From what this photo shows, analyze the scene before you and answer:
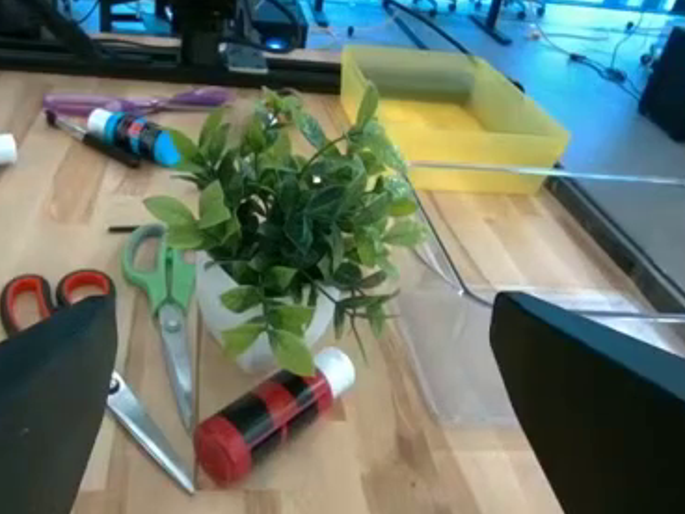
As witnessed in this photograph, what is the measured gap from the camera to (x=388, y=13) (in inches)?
179.82

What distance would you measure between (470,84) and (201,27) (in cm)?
35.3

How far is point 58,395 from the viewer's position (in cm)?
7.8

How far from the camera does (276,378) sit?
1.104ft

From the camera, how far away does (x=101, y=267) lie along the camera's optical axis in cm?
42.8

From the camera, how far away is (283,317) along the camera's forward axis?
313 millimetres

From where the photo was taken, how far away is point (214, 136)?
0.34 m

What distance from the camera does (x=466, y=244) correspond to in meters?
0.54

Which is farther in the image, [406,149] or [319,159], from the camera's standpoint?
[406,149]

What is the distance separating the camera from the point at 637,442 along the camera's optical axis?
0.08 meters

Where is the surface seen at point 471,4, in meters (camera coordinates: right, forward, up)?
(1.018, 4.884, 2.014)

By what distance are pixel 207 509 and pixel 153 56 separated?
610mm

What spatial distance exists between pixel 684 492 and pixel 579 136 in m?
3.39

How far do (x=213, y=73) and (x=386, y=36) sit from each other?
11.911 ft

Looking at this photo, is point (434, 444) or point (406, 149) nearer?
point (434, 444)

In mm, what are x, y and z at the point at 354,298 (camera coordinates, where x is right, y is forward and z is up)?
(5, 329, -22)

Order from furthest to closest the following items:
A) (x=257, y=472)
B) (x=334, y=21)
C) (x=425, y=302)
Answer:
(x=334, y=21)
(x=425, y=302)
(x=257, y=472)

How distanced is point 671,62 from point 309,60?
3.21 m

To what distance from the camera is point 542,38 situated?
467.3 centimetres

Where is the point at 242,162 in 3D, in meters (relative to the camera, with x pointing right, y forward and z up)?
(-0.057, 0.335, 0.053)

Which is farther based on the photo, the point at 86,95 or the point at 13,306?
the point at 86,95

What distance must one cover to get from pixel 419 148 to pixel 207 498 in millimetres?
385

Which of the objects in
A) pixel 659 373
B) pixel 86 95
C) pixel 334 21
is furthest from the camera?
pixel 334 21
